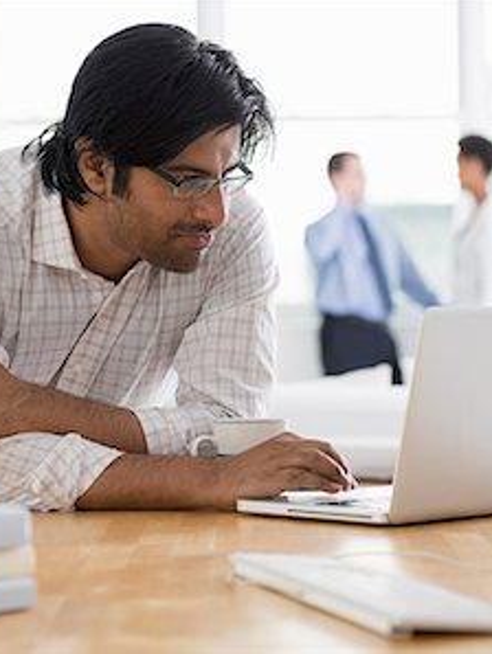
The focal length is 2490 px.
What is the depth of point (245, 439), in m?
3.027
